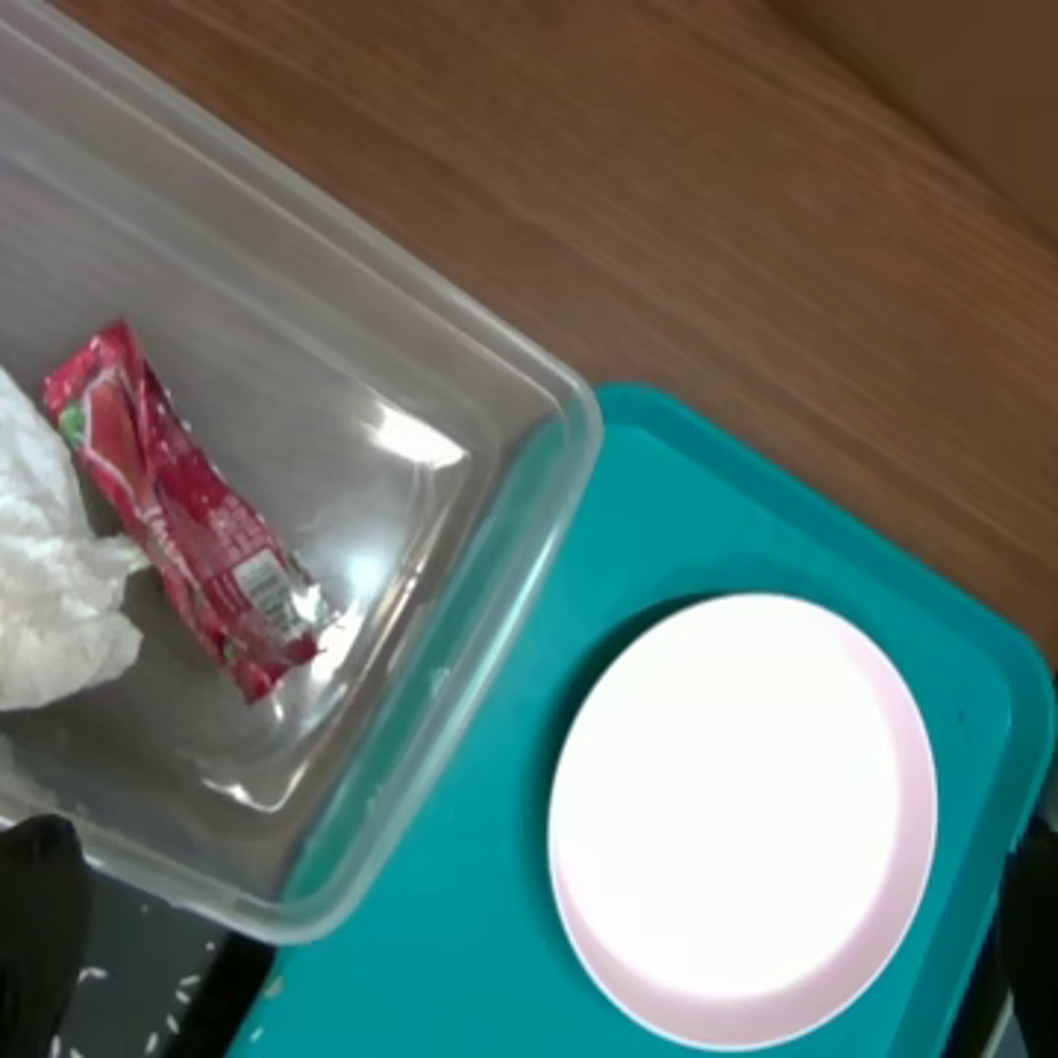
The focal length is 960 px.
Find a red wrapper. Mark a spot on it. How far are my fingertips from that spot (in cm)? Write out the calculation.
Where the fingertips would meet: at (542, 870), depth ≈ 9.5 cm
Red wrapper: at (242, 592), depth ≈ 32.1 cm
Forward = object depth - fingertip depth = 32.1 - 9.5 = 22.6 cm
Right of the fingertips ≈ -10.3 cm
Down from the fingertips ≈ -1.4 cm
Straight-line distance = √(forward² + right² + down²) = √(22.6² + (-10.3)² + (-1.4)²) = 24.9 cm
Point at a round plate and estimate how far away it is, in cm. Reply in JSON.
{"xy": [745, 783], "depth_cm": 41.6}
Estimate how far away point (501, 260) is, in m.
0.40
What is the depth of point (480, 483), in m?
0.38
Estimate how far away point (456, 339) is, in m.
0.29
